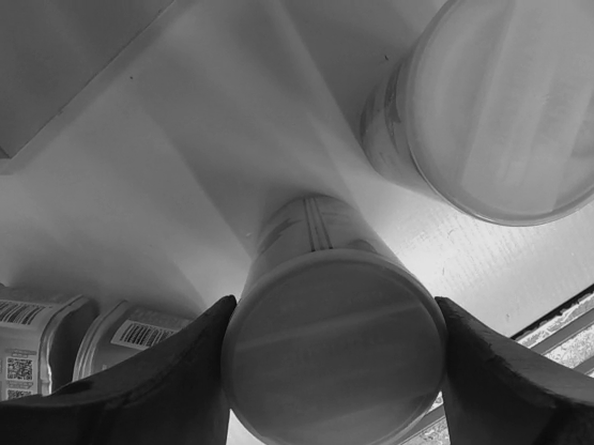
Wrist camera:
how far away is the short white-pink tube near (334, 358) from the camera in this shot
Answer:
0.117 metres
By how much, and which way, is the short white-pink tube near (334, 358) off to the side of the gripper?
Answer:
left: 0.001 metres
